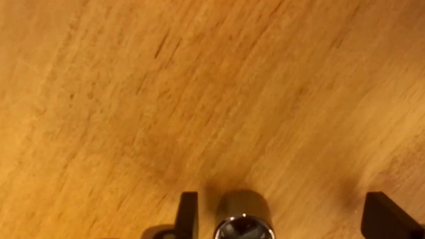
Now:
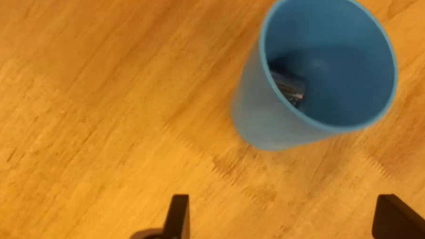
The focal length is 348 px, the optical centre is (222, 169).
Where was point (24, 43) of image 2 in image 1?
out of view
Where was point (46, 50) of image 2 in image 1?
out of view
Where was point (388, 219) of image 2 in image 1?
on the gripper
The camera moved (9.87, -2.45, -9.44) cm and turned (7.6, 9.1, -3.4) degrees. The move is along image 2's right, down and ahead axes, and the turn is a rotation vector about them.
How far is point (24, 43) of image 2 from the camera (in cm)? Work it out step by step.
Match in image 1: out of view, so can't triangulate
Estimated depth ≈ 23.4 cm
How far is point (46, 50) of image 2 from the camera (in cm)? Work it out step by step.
Match in image 1: out of view, so can't triangulate
Estimated depth ≈ 23.6 cm
